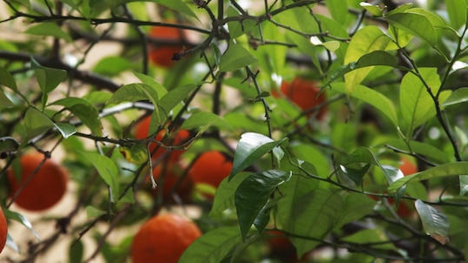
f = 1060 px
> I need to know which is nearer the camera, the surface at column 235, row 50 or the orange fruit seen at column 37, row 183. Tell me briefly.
It looks like the surface at column 235, row 50 is nearer.
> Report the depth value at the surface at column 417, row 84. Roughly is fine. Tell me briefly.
37 in or so.
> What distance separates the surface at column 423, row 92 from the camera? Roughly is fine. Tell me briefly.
Around 38 in.
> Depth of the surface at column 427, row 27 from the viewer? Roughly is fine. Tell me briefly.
Roughly 35 in.
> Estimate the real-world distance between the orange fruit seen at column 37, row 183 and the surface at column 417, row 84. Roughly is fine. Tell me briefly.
22 in
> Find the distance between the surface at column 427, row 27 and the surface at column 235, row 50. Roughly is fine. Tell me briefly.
Around 6 in.
